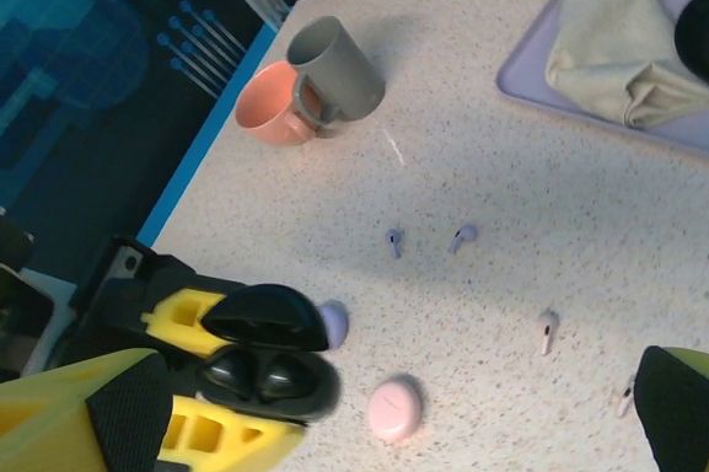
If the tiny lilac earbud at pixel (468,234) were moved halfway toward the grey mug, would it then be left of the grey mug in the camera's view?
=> No
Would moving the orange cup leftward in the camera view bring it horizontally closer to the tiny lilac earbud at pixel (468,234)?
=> No
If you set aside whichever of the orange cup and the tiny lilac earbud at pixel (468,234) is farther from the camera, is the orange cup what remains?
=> No
